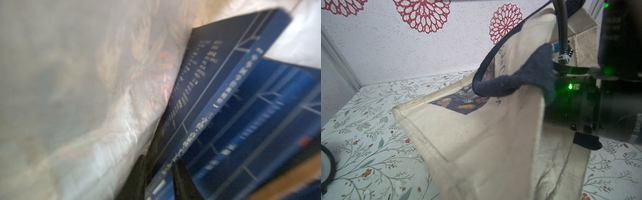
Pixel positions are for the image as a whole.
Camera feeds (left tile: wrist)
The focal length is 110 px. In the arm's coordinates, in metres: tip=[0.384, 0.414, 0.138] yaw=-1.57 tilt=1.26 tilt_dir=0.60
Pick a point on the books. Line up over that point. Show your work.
Books: at (216, 83)
Spot straight below the gripper: (159, 161)
Gap right in the image ≈ 0.059 m
Gap up in the image ≈ 0.043 m
Image right, in the arm's axes = (cos(yaw), sin(yaw)) = (cos(-1.57), sin(-1.57)) = (0.001, -1.000)
Image up, in the arm's axes = (-sin(yaw), cos(yaw)) = (1.000, 0.001)
Move = gap right · image right + gap up · image up = 0.059 · (0.001, -1.000) + 0.043 · (1.000, 0.001) = (0.043, -0.059) m
New position = tip + move = (0.384, 0.414) + (0.043, -0.059) = (0.427, 0.355) m
Length of the move = √(0.043² + (-0.059)²) = 0.073 m
Lined up already (within 0.02 m)? 0.073 ≥ 0.02, so no
